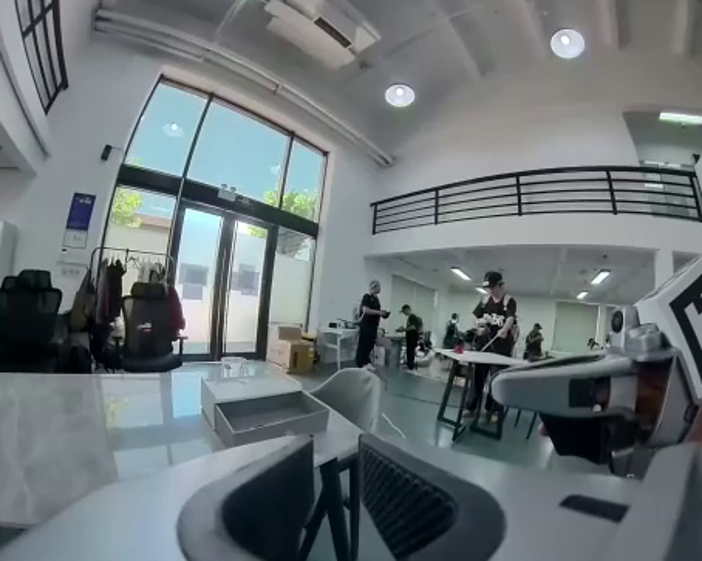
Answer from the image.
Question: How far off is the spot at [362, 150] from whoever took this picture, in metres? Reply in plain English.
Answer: Close to 5.49 meters.

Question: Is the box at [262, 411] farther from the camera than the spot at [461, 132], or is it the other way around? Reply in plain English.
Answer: The spot at [461, 132], by depth.

